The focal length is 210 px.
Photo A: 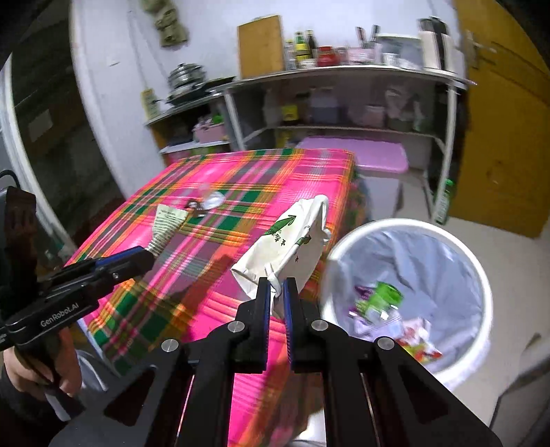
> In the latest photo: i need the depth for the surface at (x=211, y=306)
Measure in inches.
8.6 inches.
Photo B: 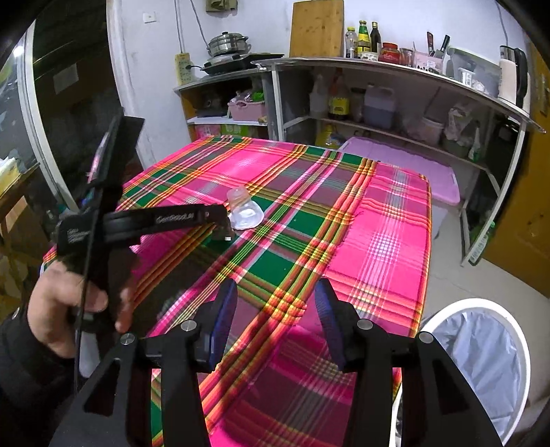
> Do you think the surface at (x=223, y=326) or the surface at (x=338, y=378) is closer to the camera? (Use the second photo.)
The surface at (x=223, y=326).
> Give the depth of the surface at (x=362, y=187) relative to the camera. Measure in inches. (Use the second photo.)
11.9 inches.
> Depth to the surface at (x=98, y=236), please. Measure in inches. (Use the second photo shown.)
4.1 inches.
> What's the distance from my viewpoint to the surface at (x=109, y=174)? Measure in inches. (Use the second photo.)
4.5 inches.
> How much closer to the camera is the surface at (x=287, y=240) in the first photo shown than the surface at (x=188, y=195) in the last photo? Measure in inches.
7.4 inches.
